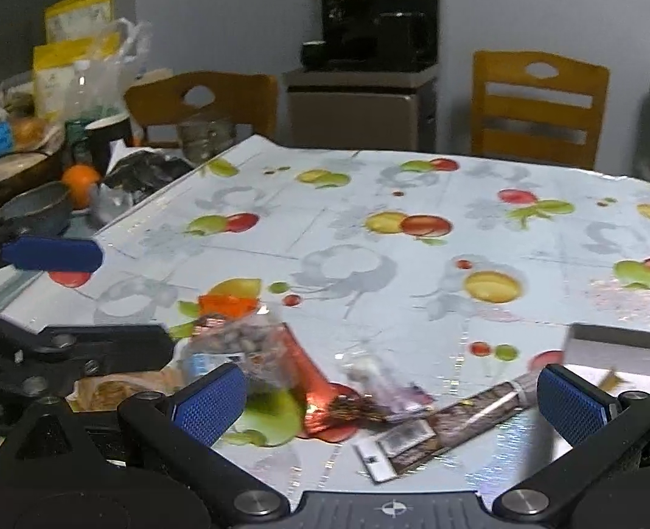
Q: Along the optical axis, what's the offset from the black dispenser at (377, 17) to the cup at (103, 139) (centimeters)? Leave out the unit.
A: -62.5
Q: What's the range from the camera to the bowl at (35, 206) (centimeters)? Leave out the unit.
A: 58.1
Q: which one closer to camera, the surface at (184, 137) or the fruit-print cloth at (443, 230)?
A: fruit-print cloth at (443, 230)
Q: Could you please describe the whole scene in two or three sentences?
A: A table covered with a white, fruit-patterned cloth fills most of the view, with several shiny wrapped items and an open box near the front. Black gripper parts with blue pads reach in from the bottom and left edges. Behind the table are two wooden chairs and a grey wall, while bags, dishes and an orange round object crowd the left side.
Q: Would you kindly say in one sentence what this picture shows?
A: A black gripper with blue pads is held over a table with a fruit-patterned cover, where several wrapped items are lying.
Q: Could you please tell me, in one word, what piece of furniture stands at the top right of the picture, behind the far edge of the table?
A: Chair
